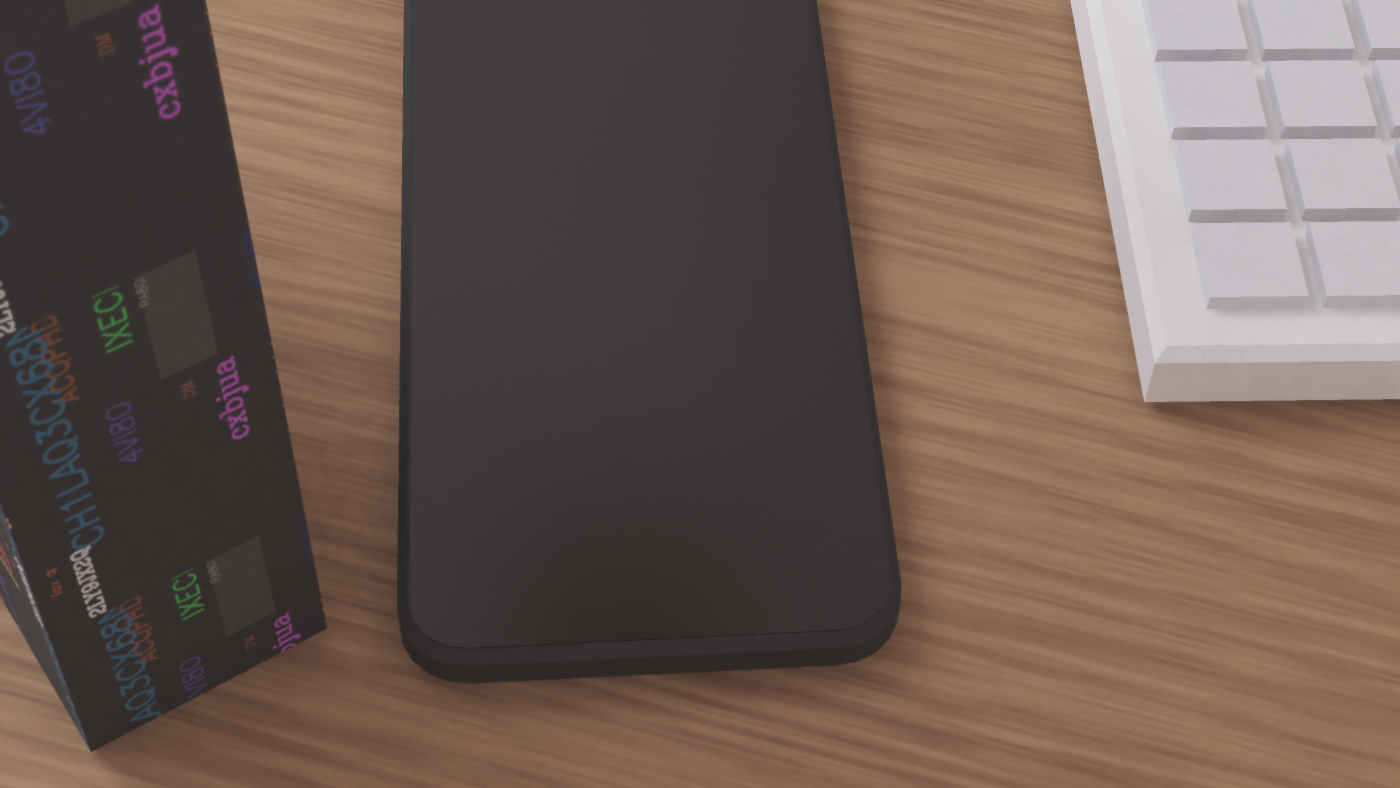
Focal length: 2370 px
The point at (155,178) lies at roughly 10.7 inches from the camera.
Out of the point at (244,730) and the point at (436,66), the one further from the camera is the point at (436,66).
The Euclidean distance from the point at (716,550) to the point at (436,66) measures 4.5 inches.
